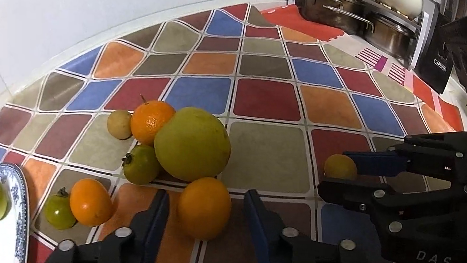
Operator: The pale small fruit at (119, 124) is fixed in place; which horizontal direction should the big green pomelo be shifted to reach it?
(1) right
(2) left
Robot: (2)
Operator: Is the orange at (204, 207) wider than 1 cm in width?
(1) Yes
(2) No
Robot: (1)
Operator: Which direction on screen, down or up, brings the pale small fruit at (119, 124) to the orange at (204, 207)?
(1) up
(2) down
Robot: (2)
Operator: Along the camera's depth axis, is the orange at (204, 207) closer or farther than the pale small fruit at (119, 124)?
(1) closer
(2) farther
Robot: (1)
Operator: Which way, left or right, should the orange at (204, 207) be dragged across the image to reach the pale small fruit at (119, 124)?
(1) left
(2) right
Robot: (1)
